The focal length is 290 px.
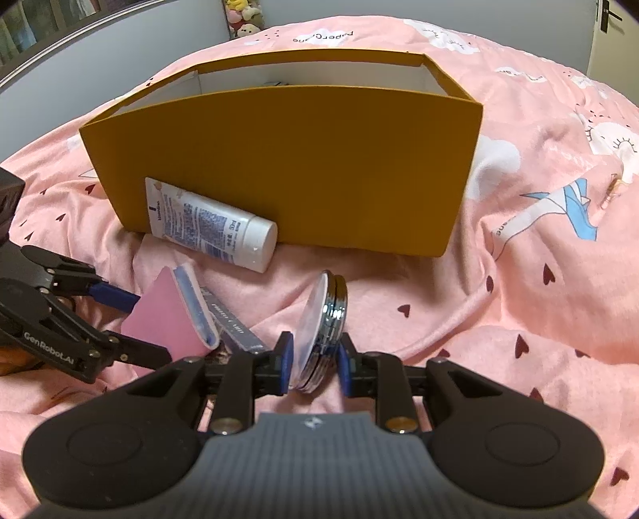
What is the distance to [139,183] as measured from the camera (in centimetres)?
20.6

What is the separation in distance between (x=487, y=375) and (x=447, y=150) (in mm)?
125

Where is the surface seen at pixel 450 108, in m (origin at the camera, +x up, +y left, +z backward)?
(0.083, -0.071, -0.127)

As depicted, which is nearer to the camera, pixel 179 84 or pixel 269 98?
pixel 269 98

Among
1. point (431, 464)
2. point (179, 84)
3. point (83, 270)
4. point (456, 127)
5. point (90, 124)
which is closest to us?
point (431, 464)

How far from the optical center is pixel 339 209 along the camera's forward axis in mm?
193

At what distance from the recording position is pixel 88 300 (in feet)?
0.736

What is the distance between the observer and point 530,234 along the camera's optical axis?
0.182 m

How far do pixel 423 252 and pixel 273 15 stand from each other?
2.425 metres

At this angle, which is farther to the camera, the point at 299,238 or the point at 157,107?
the point at 299,238

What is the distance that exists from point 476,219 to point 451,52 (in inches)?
26.22

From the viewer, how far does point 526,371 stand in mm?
121

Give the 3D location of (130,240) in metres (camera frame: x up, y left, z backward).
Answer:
(0.027, 0.178, -0.251)

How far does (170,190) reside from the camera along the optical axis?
0.659 feet

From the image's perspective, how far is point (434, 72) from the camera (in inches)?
8.54

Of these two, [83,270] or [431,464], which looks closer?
[431,464]

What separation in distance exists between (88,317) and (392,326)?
26.8 cm

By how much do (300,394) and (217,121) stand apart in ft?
0.545

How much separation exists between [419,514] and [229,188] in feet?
0.664

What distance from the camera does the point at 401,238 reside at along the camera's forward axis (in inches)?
7.93

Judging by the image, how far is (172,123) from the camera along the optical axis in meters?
0.163

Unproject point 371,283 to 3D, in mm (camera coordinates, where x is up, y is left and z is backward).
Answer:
(-10, -42, -214)

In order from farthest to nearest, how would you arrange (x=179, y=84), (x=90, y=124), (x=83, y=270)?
(x=179, y=84)
(x=83, y=270)
(x=90, y=124)
